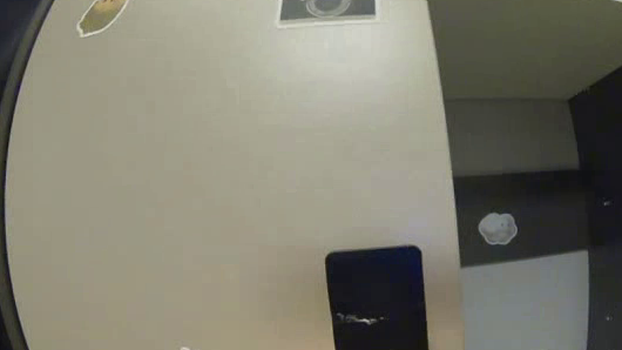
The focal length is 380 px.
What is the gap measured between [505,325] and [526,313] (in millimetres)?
33

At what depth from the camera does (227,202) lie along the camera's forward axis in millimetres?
150

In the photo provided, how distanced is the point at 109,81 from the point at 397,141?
149 millimetres

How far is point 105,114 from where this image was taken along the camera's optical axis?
16.7 cm

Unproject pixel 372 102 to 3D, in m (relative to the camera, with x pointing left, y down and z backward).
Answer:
(-0.024, -0.033, -0.147)

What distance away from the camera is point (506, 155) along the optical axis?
1.333 ft

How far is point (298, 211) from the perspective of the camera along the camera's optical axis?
14.5 cm

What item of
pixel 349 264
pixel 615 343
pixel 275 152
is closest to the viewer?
pixel 349 264

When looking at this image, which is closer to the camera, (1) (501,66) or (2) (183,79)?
(2) (183,79)

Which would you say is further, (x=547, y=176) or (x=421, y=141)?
(x=547, y=176)

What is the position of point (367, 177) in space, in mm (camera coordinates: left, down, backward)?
(-22, 1, -143)

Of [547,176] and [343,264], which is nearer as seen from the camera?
[343,264]

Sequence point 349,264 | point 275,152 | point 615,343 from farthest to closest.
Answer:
point 615,343, point 275,152, point 349,264

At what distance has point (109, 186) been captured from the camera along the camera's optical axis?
0.525ft

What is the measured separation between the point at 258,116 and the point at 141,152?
0.058 meters

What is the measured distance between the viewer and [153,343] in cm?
14.6

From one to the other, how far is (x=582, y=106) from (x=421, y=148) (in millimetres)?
377

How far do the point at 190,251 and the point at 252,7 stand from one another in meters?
0.129

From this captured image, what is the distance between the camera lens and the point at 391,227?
0.138m

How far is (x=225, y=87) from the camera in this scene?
159 mm

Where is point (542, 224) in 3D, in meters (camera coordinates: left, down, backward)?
(-0.280, 0.066, -0.390)

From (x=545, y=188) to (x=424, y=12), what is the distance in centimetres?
35.3

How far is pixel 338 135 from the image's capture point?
147 millimetres
